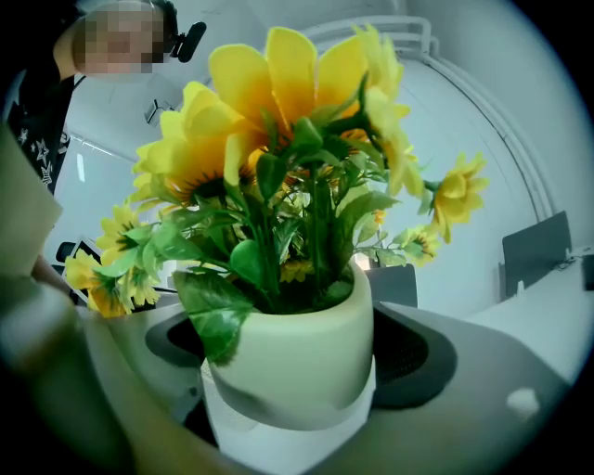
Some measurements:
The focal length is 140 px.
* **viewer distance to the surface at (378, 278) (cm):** 41.2
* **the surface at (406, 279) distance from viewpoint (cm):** 37.1
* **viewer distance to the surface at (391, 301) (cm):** 38.1
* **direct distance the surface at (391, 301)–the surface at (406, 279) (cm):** 8.6
